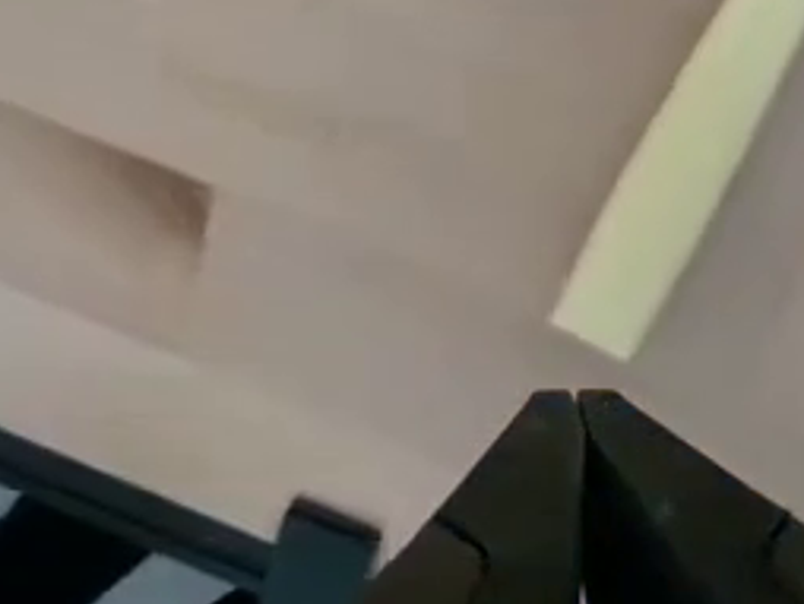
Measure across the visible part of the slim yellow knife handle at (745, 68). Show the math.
True size ≈ 1.5 cm
Endpoints: (700, 45), (776, 85)
Size in the image = sqrt((776 - 700)^2 + (85 - 45)^2) = 86 px
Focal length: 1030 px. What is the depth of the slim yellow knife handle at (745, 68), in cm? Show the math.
Distance = focal length * true size / size in the image = 1030 * 1.5 / 86 = 18.0 cm
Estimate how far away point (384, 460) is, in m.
0.246
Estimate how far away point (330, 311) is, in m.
0.233
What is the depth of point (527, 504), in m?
0.077
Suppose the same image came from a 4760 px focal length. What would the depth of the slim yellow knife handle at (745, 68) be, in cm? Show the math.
Distance = focal length * true size / size in the image = 4760 * 1.5 / 86 = 83.0 cm
